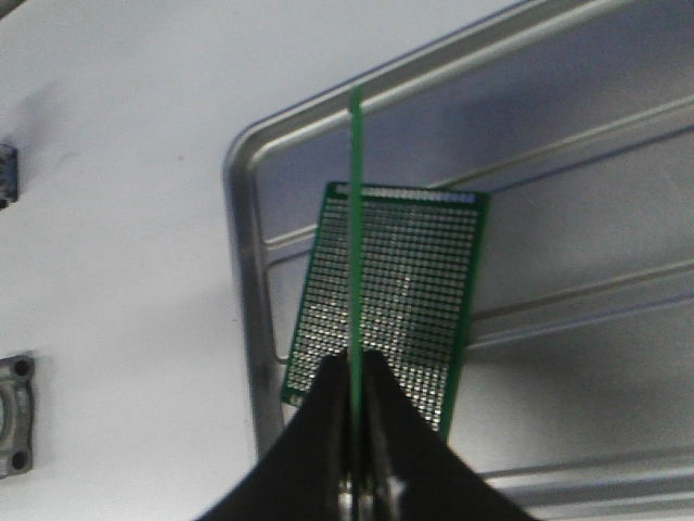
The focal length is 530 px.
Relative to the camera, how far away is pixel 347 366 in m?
0.105

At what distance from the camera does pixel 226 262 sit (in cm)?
21.9

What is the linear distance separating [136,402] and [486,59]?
192 millimetres

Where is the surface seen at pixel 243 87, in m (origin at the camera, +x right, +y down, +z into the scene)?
(-0.044, -0.070, 0.233)

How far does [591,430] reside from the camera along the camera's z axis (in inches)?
5.74

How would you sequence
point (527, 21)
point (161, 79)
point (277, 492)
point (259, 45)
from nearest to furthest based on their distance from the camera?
point (277, 492) < point (527, 21) < point (259, 45) < point (161, 79)

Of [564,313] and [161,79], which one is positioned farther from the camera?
[161,79]

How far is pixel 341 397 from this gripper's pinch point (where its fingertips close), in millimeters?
25

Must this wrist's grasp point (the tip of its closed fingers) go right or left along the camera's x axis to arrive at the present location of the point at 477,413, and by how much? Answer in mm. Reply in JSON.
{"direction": "right", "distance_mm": 37}

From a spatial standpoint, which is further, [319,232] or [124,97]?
[124,97]

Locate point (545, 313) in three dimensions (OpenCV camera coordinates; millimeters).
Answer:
(59, 19, 157)

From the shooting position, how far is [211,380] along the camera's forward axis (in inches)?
8.27

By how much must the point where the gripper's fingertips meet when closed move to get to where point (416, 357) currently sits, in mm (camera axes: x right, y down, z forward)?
(20, 3, 55)

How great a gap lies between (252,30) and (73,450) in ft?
0.659

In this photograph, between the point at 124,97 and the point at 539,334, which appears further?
the point at 124,97

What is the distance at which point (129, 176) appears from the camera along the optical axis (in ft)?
0.838

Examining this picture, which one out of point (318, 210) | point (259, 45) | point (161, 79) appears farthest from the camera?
point (161, 79)

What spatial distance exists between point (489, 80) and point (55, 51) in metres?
0.252

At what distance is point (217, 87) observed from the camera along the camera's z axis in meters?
0.240

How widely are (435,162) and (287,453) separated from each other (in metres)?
0.127

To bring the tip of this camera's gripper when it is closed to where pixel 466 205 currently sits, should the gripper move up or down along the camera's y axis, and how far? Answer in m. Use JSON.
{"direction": "up", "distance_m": 0.046}

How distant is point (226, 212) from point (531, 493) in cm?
15.0

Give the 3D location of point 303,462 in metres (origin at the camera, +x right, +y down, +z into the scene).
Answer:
(-0.006, 0.030, 0.074)

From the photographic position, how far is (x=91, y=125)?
0.276 metres

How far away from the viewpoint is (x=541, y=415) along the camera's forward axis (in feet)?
0.500

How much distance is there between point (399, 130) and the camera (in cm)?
19.1

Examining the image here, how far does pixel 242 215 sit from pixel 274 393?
69 millimetres
